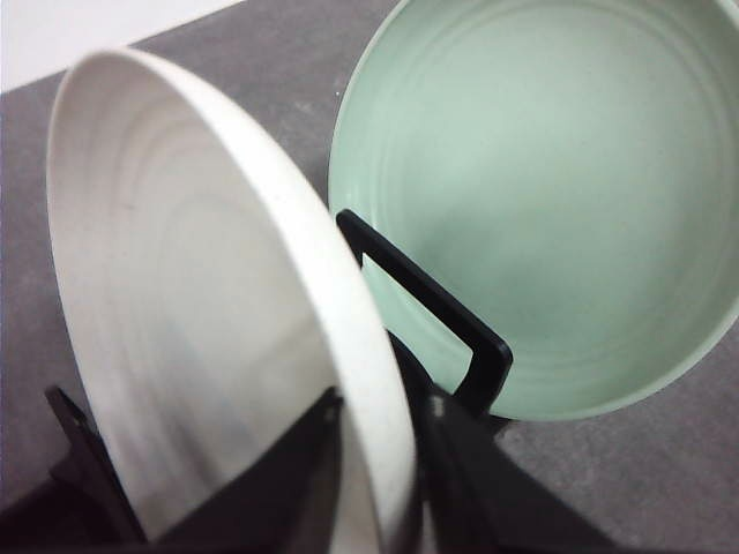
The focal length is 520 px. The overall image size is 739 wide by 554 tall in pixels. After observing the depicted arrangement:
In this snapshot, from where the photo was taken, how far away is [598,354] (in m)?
0.221

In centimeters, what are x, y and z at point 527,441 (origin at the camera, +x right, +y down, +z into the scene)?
(7.1, 8.2, 26.1)

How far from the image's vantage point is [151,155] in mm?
168

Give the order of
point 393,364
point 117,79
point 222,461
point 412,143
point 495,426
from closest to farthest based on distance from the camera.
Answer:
point 393,364, point 117,79, point 222,461, point 495,426, point 412,143

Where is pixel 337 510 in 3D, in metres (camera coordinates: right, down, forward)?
(-0.011, 0.056, 0.127)

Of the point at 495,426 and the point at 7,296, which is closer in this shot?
the point at 495,426

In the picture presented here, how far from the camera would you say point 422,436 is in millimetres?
110

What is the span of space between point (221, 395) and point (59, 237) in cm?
10.4

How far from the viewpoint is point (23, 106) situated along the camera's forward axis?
0.430m

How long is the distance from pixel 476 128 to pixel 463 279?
0.075 metres

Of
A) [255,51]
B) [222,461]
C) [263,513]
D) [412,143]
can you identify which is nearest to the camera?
[263,513]

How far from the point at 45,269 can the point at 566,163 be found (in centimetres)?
30.8

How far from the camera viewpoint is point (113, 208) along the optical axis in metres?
0.204

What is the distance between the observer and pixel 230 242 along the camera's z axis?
0.162 meters

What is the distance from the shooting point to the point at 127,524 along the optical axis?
207 millimetres

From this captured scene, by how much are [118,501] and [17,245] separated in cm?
21.3

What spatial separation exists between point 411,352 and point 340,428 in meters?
0.154

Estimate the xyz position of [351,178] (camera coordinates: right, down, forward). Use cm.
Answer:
(-1.8, -5.4, 28.7)

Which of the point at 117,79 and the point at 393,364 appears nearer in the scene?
the point at 393,364

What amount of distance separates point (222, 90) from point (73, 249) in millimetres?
252

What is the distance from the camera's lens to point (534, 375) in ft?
0.771

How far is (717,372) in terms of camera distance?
0.279m
